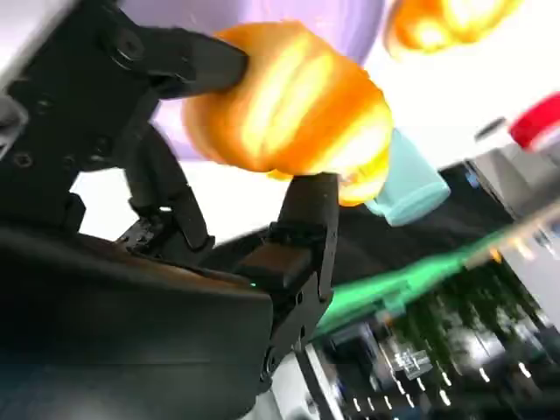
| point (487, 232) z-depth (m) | 0.94 |
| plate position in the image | (350, 22) |
